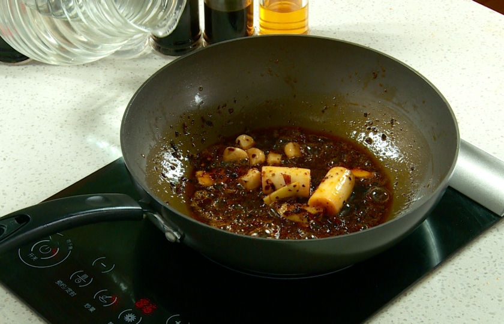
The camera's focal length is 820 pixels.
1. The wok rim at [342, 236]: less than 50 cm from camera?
No.
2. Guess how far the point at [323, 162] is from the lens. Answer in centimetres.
Roughly 88 cm.
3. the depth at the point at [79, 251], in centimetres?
Roughly 77 cm.
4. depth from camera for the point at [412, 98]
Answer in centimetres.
Roughly 86 cm.
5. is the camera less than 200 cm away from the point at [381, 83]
Yes.
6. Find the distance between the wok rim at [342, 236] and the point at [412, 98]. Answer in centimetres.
Roughly 26 cm.
